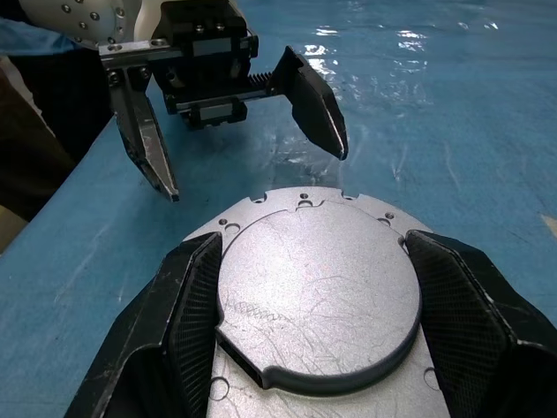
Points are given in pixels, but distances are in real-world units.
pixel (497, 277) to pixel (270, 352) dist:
4.9 cm
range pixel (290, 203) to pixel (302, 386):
5.7 cm
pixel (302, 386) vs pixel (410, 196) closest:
Pixel (302, 386)
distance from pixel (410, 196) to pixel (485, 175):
5.6 cm
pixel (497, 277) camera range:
7.0 cm
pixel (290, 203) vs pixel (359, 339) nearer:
Pixel (359, 339)
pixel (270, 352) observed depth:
7.3 cm
